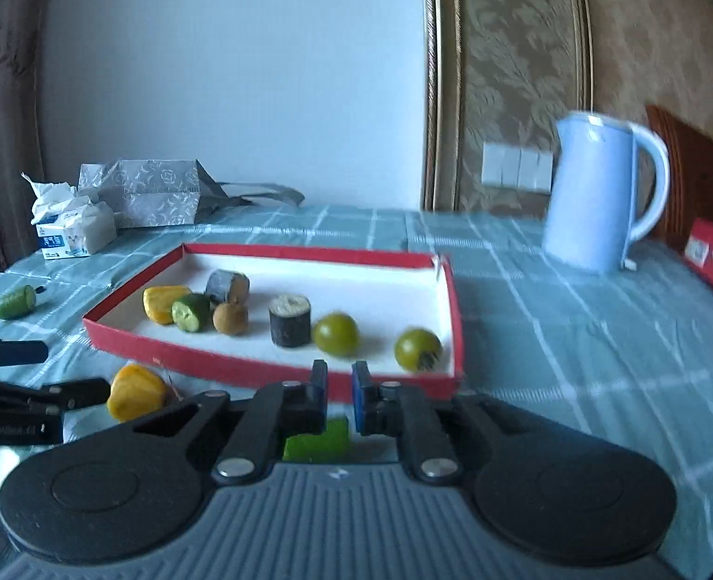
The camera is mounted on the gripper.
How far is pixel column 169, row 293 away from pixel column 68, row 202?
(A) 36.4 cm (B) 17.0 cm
(A)
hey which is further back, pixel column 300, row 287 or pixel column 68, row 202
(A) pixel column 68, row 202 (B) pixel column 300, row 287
(A)
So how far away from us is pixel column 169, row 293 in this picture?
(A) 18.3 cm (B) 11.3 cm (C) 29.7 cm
(C)
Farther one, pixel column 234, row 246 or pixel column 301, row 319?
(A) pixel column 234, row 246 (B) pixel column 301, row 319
(A)
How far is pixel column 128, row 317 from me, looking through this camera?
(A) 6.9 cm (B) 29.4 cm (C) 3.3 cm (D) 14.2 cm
(B)
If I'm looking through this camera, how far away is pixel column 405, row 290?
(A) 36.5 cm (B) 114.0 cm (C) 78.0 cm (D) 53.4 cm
(A)
